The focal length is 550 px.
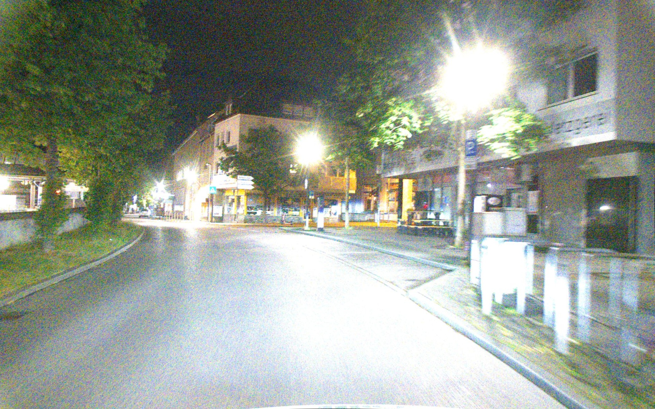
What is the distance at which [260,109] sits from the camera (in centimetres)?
5220

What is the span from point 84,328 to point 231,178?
46600 mm

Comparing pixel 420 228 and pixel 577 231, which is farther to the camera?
pixel 420 228

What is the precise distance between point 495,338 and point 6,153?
43.4 feet

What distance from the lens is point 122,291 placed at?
9.62 metres

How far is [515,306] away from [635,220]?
32.6 feet

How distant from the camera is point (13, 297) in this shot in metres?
8.67

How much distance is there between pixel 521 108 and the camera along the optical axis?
1647 centimetres

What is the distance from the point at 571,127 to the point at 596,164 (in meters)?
1.45

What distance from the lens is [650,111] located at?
15853 mm

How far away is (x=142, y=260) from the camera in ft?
49.5

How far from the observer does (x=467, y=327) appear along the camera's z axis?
22.0 ft

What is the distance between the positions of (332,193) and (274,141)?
8726 mm

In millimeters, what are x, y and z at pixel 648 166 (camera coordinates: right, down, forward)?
(9234, -960, 16122)

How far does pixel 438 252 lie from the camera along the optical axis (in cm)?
1712

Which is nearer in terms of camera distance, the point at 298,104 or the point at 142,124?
the point at 142,124

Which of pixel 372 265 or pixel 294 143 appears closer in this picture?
pixel 372 265

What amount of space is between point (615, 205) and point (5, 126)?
16.9 m

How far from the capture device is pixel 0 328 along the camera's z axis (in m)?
6.72

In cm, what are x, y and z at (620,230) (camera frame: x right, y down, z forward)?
(858, 83, 1642)

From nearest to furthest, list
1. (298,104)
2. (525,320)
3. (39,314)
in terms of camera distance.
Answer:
(525,320) < (39,314) < (298,104)

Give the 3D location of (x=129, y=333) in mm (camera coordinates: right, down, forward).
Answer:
(-2429, 1508, 6583)

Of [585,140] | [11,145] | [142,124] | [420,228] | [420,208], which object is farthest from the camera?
[420,208]
